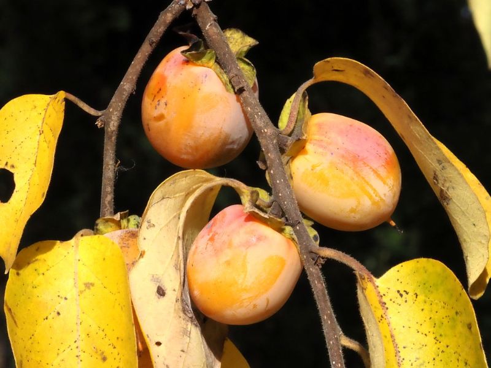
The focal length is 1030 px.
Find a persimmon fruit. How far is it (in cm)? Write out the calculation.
Location: (193, 114)
Edge pixels: (156, 67), (229, 161)
Span in the image = √((229 - 156)² + (161 - 67)²) = 119 px
Real span ≈ 3.8 cm
Distance = focal length · real span / span in the image = 1030 · 3.8 / 119 = 32.9 cm
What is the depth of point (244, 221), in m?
0.308
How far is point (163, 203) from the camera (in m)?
0.307
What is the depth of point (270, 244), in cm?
30.1
